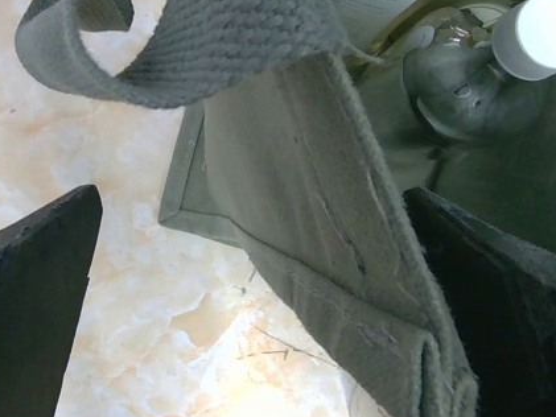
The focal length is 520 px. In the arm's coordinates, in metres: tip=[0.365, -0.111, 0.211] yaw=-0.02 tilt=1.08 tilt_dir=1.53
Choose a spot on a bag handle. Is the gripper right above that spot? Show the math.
Bag handle: pixel (247, 9)
Going straight down, the gripper lands at: (241, 224)
Offset right in the image ≈ -0.003 m
Offset up in the image ≈ 0.018 m
Image right, in the arm's axes = (cos(yaw), sin(yaw)) = (cos(-0.02), sin(-0.02)) = (1.000, -0.020)
Image up, in the arm's axes = (-sin(yaw), cos(yaw)) = (0.020, 1.000)
Move = offset right × image right + offset up × image up = -0.003 × (1.000, -0.020) + 0.018 × (0.020, 1.000) = (-0.003, 0.018) m
New position = tip + move = (0.365, -0.111) + (-0.003, 0.018) = (0.362, -0.093) m
Distance to move = √((-0.003)² + 0.018²) = 0.018 m
Lined up (within 0.02 m)? 0.018 < 0.02, so yes
